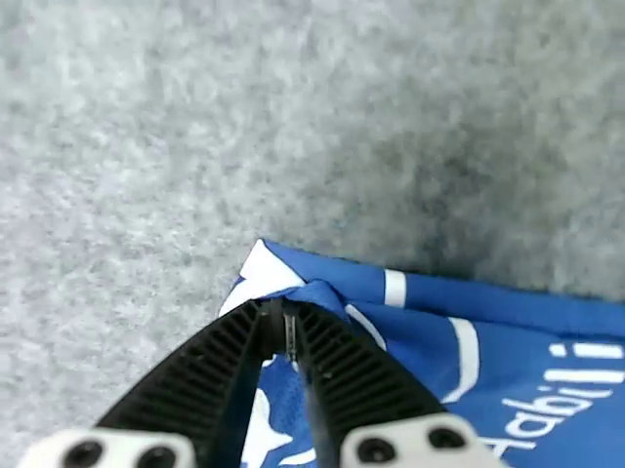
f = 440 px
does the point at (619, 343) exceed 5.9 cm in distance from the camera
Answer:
yes
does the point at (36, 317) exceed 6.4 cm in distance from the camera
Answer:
yes
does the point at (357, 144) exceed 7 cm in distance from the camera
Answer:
yes
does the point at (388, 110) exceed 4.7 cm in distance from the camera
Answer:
yes
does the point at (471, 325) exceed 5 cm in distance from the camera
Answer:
yes
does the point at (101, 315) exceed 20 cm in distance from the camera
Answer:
no
